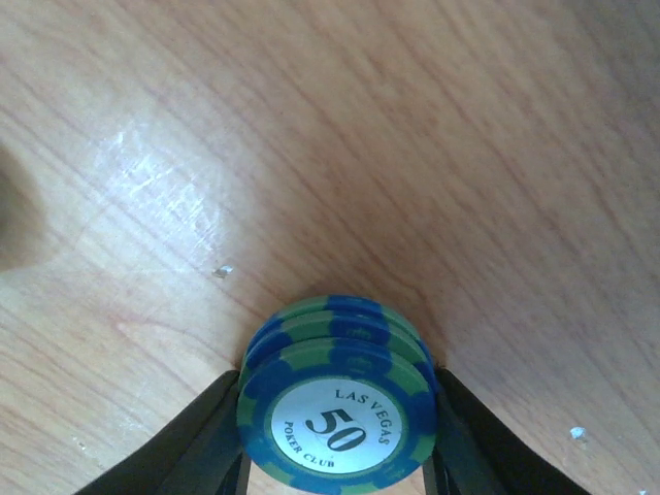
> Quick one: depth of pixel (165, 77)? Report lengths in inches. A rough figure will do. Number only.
3
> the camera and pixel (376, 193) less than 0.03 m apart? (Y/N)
N
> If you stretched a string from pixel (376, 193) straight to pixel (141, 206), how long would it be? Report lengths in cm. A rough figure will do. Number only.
5
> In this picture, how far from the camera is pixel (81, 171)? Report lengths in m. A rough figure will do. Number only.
0.08
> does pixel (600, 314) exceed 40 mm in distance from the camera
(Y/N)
Y
